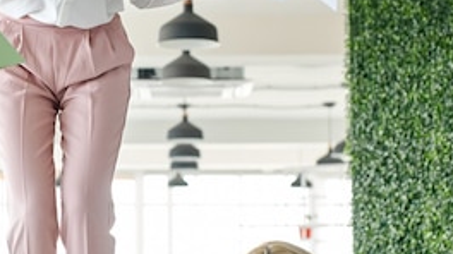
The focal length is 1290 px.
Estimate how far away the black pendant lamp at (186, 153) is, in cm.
1447.7
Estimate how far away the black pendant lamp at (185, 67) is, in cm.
891.4
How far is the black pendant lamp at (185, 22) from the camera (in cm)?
752.3
